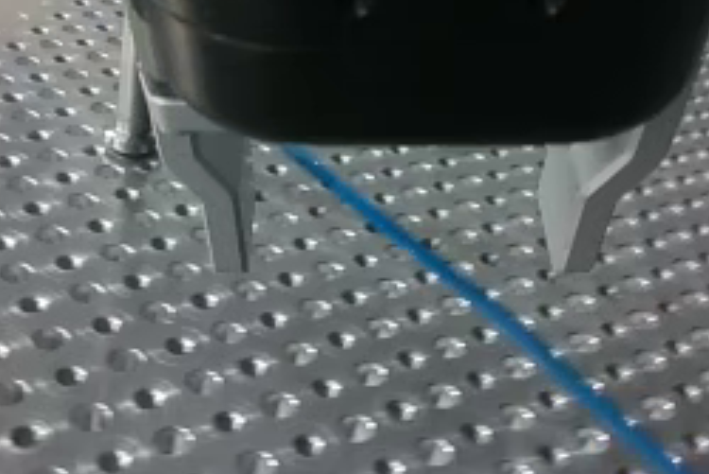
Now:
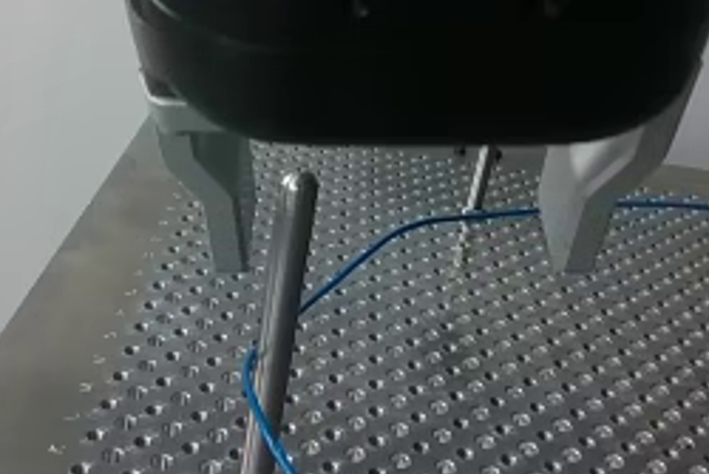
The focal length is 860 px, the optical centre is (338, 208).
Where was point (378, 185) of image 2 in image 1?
out of view
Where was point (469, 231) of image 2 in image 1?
out of view
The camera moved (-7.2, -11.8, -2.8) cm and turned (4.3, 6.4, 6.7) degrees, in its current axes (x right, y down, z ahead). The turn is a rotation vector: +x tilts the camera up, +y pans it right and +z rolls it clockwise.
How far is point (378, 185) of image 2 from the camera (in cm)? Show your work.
Same point in image 1: out of view, so can't triangulate
Depth by eye ~ 63.0 cm
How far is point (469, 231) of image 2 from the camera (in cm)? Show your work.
Same point in image 1: out of view, so can't triangulate
Depth by eye ~ 58.6 cm
